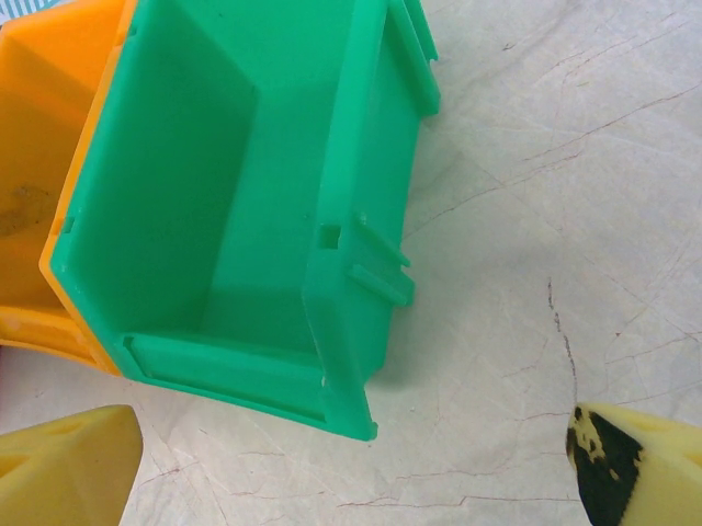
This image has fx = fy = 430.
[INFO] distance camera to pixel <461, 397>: 16.4 centimeters
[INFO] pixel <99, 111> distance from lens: 17.8 centimeters
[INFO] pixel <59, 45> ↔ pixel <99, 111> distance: 10.4 centimeters
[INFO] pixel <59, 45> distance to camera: 24.0 centimeters
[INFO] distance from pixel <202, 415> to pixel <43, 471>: 15.4 centimeters
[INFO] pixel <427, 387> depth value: 17.0 centimeters
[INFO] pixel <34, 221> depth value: 25.7 centimeters
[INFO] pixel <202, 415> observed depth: 21.2 centimeters
